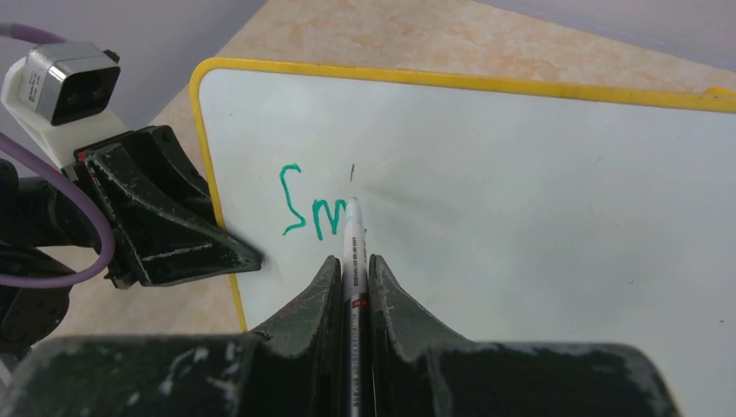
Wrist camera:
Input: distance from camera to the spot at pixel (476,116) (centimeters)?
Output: 18.0 cm.
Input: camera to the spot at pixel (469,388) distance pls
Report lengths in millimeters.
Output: 30 mm.
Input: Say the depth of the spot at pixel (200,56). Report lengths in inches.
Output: 24.9 in.
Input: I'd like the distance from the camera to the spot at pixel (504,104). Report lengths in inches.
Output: 6.8 in.
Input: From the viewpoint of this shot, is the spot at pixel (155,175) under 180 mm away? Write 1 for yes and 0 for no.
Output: 0
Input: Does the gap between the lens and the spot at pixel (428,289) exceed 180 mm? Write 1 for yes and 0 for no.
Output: 1
